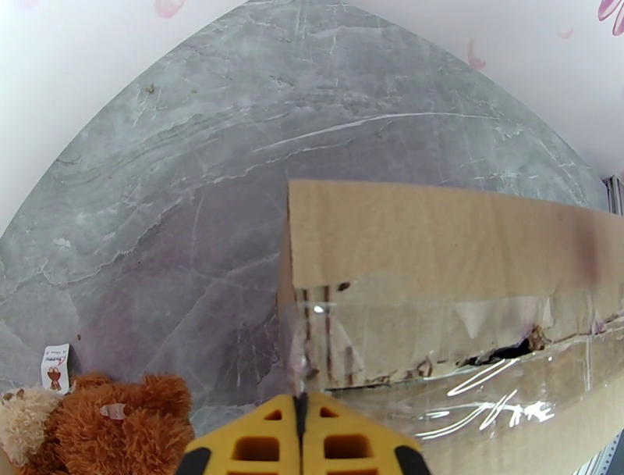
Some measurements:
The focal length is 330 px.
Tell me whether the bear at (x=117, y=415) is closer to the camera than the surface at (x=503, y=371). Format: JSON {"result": false}
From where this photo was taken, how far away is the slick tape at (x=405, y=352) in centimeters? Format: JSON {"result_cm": 9.3}
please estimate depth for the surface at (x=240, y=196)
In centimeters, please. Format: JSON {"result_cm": 28.3}
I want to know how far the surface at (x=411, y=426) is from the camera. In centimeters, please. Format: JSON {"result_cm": 9.6}
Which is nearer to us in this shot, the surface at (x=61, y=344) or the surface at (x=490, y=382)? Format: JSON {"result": "surface at (x=490, y=382)"}
